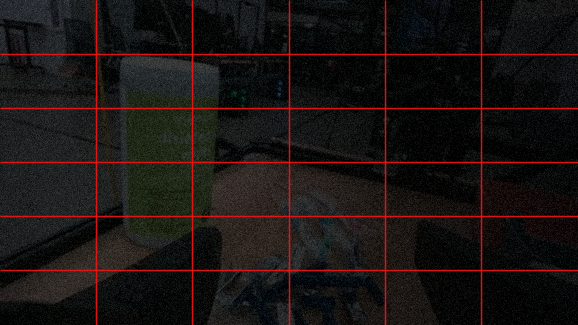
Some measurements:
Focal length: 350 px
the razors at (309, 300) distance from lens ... 1 ft.
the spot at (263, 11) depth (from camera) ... 19 ft.
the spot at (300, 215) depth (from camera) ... 2 ft.
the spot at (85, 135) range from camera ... 11 ft.
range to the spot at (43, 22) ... 18 ft.
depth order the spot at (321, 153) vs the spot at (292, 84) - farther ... The spot at (292, 84).
